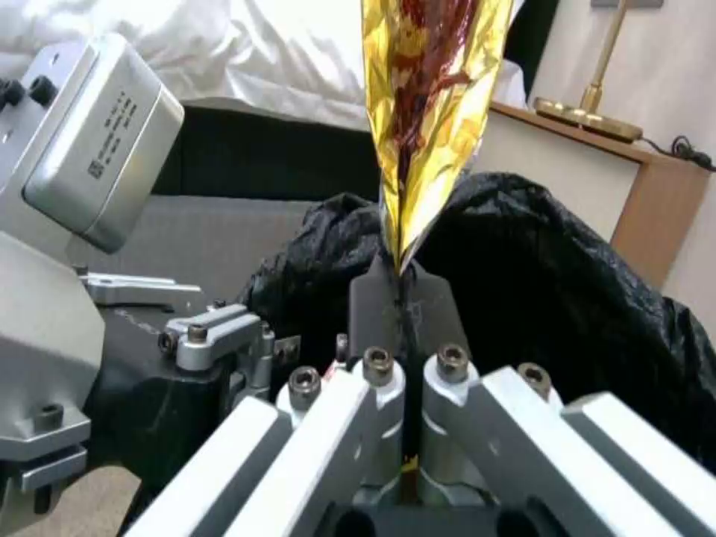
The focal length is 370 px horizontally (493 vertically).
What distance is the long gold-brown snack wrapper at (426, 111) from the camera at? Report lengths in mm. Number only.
114
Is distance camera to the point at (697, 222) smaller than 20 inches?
no
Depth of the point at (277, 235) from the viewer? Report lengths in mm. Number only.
806
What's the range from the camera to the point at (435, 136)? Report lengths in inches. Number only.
4.4
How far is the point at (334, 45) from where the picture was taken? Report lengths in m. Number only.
0.705
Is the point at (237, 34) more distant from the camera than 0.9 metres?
no
